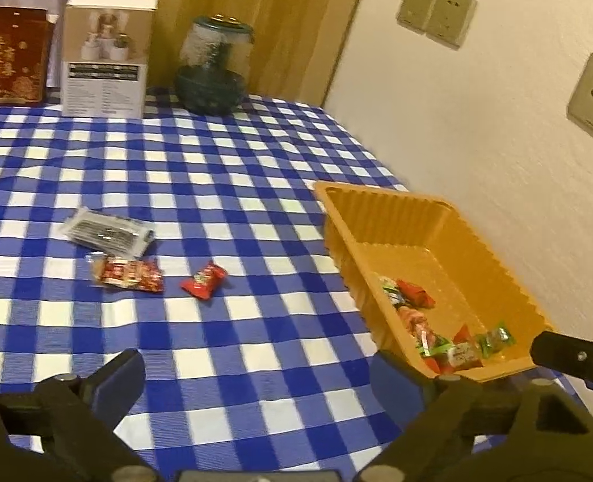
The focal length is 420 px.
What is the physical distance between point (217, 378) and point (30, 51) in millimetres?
561

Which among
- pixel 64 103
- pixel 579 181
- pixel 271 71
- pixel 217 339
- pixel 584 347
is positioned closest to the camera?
pixel 584 347

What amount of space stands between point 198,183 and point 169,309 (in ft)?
0.713

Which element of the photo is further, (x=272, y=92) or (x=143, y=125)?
(x=272, y=92)

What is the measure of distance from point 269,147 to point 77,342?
450 mm

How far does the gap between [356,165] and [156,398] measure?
0.532 m

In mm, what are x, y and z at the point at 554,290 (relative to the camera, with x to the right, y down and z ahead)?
(322, 58, 453)

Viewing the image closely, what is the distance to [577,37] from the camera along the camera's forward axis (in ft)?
1.292

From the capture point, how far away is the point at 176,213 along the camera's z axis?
17.96 inches

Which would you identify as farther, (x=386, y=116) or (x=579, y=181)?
(x=386, y=116)

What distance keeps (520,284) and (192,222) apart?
14.63 inches

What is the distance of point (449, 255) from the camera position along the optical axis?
1.702 feet

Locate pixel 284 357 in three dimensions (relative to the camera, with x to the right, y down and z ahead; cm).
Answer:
(-0.9, 9.6, 34.2)

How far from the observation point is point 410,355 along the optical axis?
0.295 m

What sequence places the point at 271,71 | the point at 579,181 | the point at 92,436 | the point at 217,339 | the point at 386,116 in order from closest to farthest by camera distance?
1. the point at 92,436
2. the point at 217,339
3. the point at 579,181
4. the point at 386,116
5. the point at 271,71

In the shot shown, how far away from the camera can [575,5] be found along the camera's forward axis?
38.6 cm

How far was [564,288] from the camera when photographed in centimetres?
44.0

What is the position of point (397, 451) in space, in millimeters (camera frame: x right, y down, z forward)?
(19, 37, 68)

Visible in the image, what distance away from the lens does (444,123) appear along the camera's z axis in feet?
2.019

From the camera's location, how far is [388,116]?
73.0cm

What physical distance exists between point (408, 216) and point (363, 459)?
1.054 feet

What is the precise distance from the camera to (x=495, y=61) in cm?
51.5

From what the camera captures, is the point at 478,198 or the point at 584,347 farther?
the point at 478,198
